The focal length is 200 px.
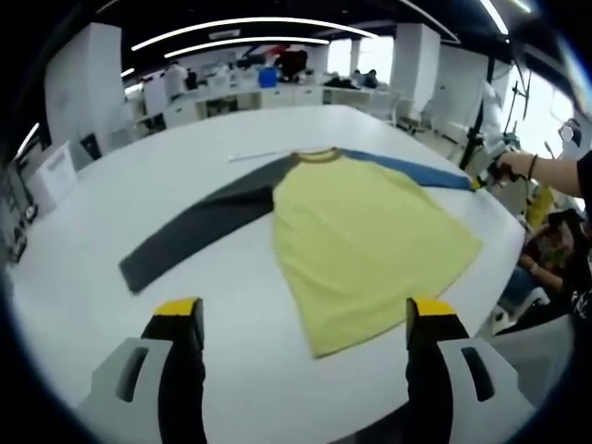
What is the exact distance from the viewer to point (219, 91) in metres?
1.74

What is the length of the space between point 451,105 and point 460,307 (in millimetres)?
4812

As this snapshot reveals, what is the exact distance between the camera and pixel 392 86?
3.47 metres

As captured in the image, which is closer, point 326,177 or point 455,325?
point 455,325

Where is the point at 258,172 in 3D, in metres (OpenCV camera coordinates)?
(-0.099, -0.100, 0.419)

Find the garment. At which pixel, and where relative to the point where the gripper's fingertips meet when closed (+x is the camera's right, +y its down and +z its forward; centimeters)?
(362, 231), offset (9.4, -2.9, 17.2)

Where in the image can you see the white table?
(92, 278)

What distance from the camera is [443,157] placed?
0.59 metres

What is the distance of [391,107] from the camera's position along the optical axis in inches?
85.37

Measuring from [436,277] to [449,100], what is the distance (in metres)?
4.84

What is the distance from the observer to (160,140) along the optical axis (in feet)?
2.19

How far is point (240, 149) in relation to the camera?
524 millimetres

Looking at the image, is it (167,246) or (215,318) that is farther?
(167,246)

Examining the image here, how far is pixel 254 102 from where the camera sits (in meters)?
2.25

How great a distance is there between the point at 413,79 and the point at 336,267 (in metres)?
4.41

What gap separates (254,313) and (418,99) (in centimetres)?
444.4

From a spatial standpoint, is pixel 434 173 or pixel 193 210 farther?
pixel 434 173

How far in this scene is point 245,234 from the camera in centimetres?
29.0

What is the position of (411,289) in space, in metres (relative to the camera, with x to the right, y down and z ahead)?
(0.144, 0.095, 0.222)
